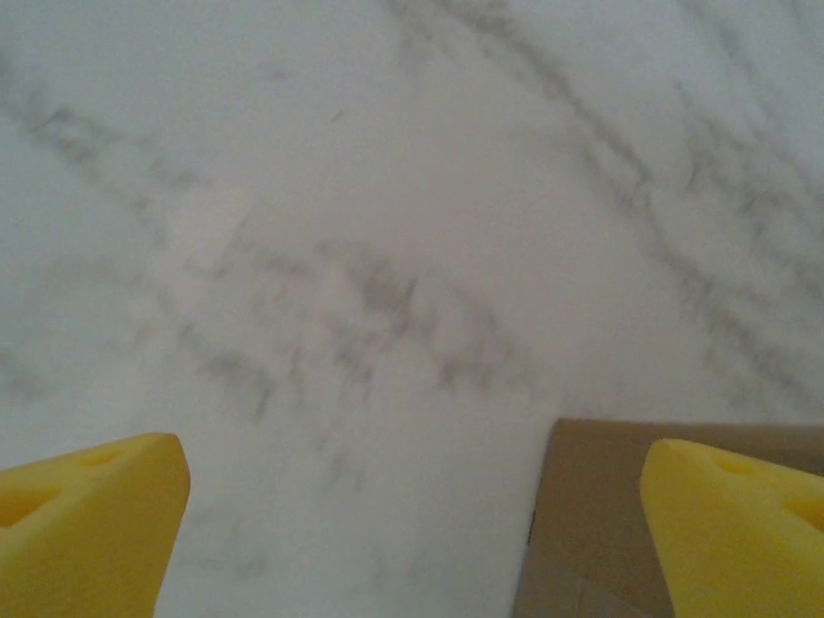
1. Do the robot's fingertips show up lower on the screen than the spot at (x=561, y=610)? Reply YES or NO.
NO.
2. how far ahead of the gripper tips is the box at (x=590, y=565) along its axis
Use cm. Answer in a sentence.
That'd be 2.3 centimeters.
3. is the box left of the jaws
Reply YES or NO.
NO
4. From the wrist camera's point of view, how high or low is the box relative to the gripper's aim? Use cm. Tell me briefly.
6.6 centimeters down in the wrist view.
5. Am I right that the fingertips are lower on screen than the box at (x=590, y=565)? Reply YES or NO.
NO.
